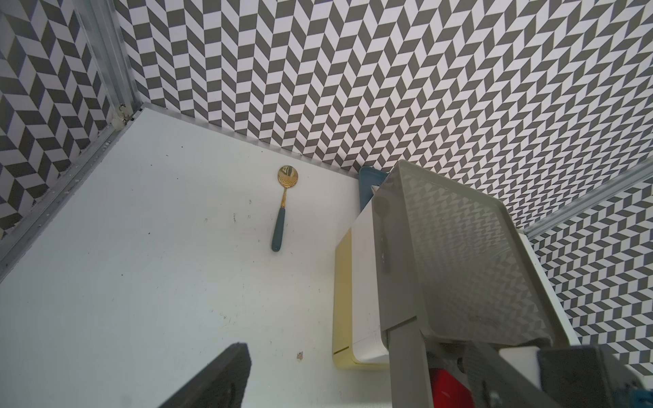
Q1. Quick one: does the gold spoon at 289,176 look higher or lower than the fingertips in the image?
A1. Higher

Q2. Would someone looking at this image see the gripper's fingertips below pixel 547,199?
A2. Yes

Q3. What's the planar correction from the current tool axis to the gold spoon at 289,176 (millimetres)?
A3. Left 118 mm and down 54 mm

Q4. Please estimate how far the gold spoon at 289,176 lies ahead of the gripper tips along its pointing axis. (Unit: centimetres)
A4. 39.6 cm

